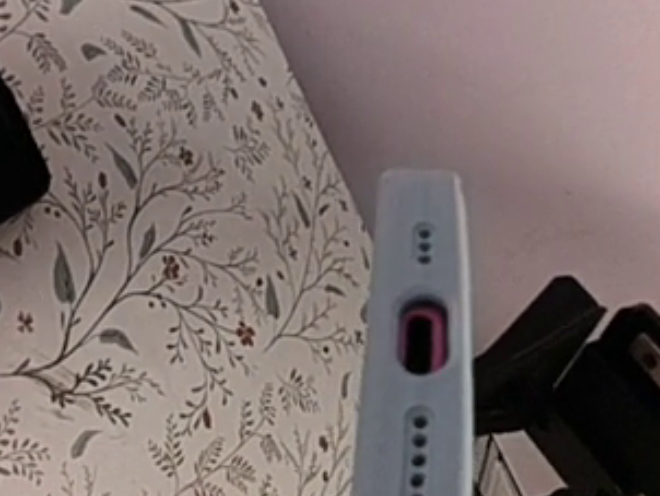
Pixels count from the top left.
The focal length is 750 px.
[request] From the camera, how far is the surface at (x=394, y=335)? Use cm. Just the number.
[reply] 8.3
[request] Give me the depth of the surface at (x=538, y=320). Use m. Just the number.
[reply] 0.241
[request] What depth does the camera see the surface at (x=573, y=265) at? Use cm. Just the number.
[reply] 72.5
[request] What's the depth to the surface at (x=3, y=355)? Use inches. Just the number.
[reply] 12.6
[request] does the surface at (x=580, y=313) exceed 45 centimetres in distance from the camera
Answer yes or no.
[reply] no
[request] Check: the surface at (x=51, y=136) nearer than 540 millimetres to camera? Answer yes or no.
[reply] yes
